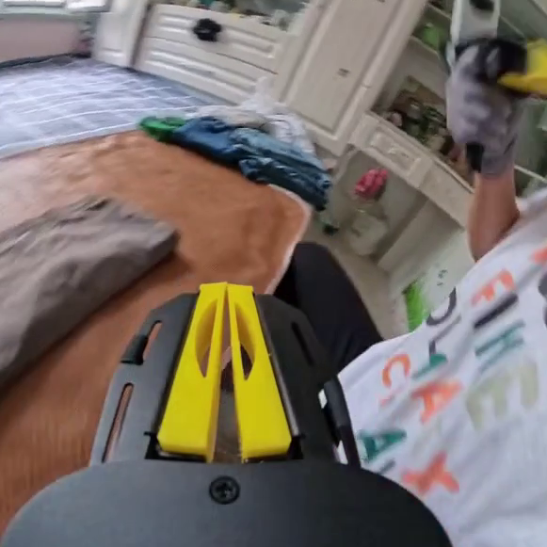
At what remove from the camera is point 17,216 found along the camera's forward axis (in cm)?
37.9

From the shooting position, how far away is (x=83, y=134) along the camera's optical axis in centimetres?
76.0

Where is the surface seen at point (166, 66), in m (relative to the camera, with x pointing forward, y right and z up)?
(1.717, -0.817, 1.764)

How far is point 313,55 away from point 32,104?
1.742m

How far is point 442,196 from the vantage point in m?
1.734

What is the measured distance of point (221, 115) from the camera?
4.247 ft

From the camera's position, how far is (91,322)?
332 millimetres

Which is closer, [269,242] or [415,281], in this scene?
[269,242]

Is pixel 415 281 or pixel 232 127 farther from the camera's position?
pixel 415 281

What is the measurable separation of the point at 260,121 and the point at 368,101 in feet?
2.666

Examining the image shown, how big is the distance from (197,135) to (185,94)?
1.210m

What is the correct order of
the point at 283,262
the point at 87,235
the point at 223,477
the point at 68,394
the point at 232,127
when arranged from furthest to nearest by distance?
1. the point at 232,127
2. the point at 283,262
3. the point at 87,235
4. the point at 68,394
5. the point at 223,477

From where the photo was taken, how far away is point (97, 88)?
125.0cm

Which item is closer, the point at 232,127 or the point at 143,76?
the point at 232,127

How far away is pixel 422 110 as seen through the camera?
2.111 metres

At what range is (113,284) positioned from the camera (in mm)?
381

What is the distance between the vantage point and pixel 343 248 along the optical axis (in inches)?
96.99

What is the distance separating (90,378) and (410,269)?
237.7 cm

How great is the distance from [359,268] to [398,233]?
54.0 centimetres

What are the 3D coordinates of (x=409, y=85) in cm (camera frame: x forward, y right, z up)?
(206.3, 138.4, 180.5)

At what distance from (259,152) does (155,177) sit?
1.716 ft

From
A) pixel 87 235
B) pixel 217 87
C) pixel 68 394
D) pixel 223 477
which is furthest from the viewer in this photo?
pixel 217 87

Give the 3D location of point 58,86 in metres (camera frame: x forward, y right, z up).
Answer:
(1.073, -1.297, 1.245)
